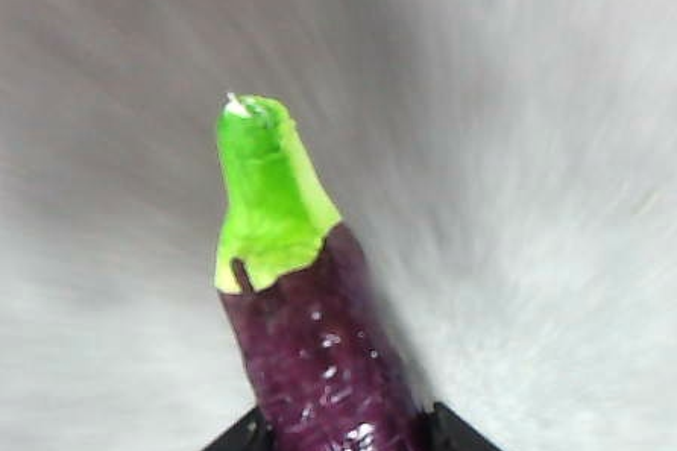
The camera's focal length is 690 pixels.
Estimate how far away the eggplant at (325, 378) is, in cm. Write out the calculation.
Physical size ≈ 2.6 cm
Endpoints: (257, 397), (401, 359)
Apparent size = √((401 - 257)² + (397 - 359)²) = 149 px
Depth = focal length × physical size / apparent size = 690 × 2.6 / 149 = 12.0 cm
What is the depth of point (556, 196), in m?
0.189
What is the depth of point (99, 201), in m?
0.178
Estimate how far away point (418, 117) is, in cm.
18.1
